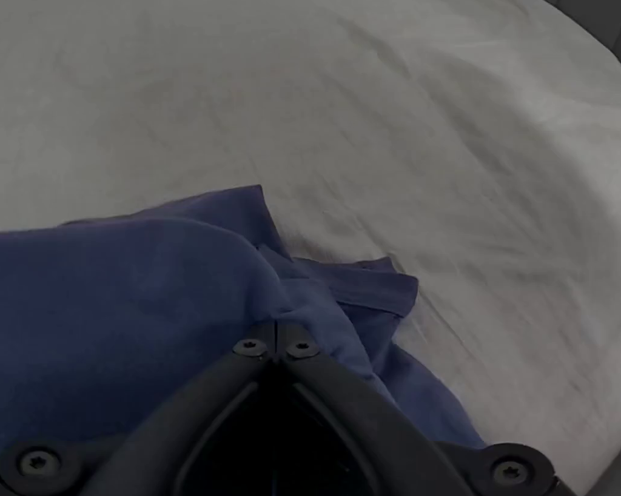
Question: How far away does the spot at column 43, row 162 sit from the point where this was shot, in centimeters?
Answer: Roughly 16.2 cm.

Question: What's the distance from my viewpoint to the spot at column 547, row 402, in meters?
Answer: 0.144 m, roughly.

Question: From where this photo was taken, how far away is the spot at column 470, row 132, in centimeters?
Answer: I'd say 24.1 cm.

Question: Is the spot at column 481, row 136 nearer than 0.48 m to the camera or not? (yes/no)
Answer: yes

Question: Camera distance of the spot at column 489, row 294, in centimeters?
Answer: The depth is 16.8 cm.

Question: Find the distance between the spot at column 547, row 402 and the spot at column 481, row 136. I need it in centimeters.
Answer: Close to 19.2 cm.

